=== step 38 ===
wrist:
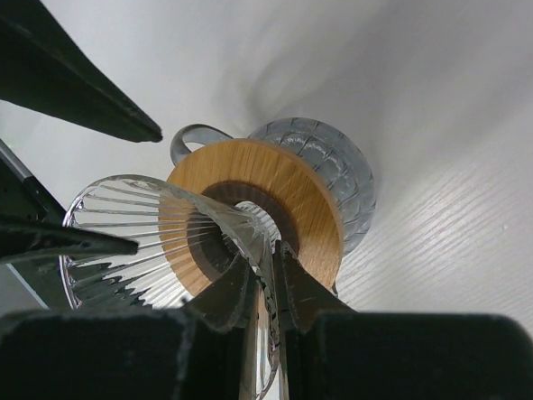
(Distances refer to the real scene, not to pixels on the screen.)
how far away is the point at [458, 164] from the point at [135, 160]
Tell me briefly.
Best guess: 265 millimeters.
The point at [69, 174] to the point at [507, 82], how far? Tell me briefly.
Approximately 383 millimeters.
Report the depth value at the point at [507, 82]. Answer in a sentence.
I'd estimate 208 millimeters.
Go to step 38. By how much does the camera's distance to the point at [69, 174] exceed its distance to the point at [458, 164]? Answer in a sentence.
It's 134 millimeters farther away.
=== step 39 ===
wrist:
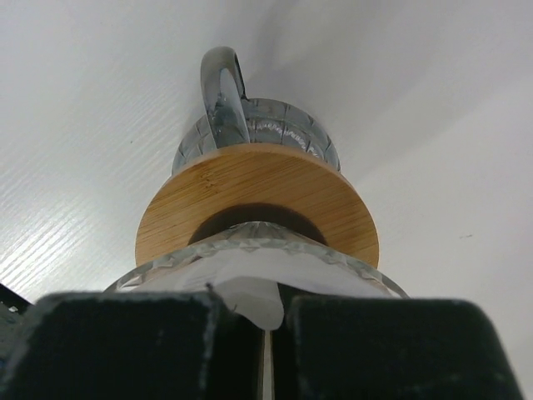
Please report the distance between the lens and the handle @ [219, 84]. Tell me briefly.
146 millimeters.
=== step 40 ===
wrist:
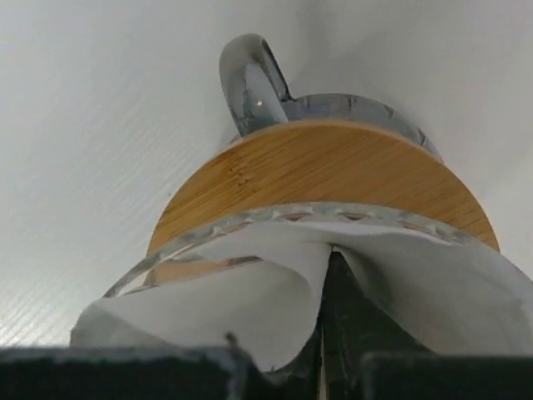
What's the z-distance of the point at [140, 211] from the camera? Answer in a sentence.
I'd estimate 251 millimeters.
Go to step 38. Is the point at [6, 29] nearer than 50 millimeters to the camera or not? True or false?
false
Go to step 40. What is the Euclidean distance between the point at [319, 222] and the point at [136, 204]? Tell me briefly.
Straight line: 153 millimeters.
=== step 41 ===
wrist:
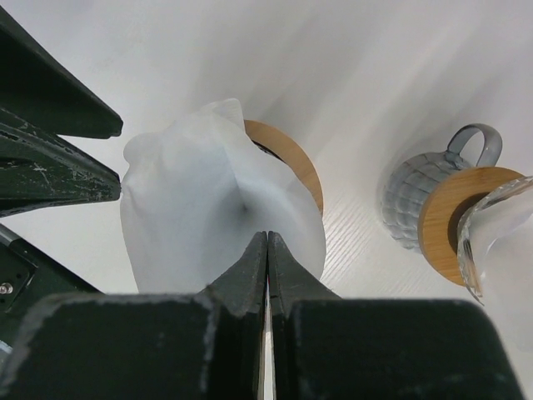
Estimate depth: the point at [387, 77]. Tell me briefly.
Approximately 342 millimeters.
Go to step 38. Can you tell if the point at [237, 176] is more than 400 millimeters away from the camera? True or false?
false
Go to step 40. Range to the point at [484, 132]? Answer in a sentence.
It's roughly 228 millimeters from the lens.
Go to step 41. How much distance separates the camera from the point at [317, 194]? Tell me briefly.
223 millimeters from the camera.
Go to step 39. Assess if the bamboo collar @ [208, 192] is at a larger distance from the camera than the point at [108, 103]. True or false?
false
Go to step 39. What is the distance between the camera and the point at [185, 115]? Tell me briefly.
About 212 millimeters.
